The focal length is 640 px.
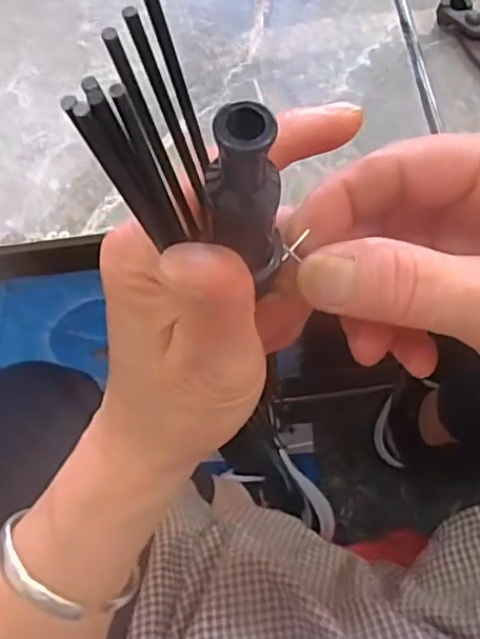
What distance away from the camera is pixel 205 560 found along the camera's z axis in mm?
503

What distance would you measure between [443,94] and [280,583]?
349mm

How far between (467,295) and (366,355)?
0.04m

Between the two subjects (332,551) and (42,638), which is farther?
(332,551)

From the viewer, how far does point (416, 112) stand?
40.3 centimetres

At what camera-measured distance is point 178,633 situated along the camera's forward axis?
46.6 centimetres

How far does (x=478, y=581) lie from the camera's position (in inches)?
18.57

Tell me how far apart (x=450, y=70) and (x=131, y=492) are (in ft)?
1.11

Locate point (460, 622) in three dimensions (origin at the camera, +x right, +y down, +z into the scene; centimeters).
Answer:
(15.1, 20.5, 44.9)

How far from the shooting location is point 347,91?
414 millimetres

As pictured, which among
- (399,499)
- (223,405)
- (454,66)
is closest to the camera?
(223,405)

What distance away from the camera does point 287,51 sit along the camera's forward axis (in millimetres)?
428

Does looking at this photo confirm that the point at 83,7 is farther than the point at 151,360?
Yes

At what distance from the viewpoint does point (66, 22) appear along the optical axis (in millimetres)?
451

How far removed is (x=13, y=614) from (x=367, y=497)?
86.5cm

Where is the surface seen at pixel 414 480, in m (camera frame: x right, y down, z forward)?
(0.273, 0.250, 1.016)

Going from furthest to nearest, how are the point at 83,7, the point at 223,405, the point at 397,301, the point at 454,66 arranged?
the point at 83,7
the point at 454,66
the point at 223,405
the point at 397,301

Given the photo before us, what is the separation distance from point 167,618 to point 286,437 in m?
0.61

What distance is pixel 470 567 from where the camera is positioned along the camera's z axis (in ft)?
1.58

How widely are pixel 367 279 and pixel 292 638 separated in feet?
1.16

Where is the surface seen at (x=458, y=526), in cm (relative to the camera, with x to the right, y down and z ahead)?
(16.8, 15.8, 50.1)

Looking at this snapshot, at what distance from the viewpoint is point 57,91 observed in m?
0.43

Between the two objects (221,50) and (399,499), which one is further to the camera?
(399,499)
